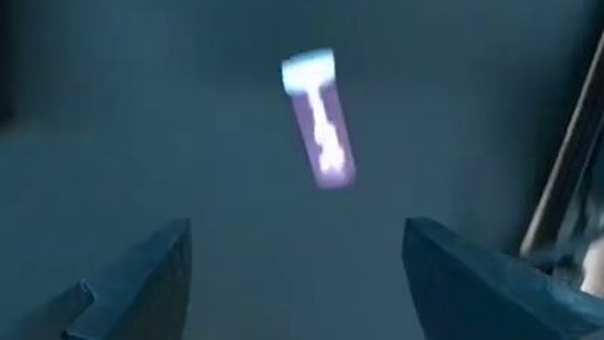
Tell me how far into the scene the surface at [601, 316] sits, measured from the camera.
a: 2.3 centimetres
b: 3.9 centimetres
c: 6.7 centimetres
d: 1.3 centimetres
c

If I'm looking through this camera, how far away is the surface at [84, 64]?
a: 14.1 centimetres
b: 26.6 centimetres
b

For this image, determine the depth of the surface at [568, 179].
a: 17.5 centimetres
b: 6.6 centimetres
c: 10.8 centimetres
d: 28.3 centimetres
d

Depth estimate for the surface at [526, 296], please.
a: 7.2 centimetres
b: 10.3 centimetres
a

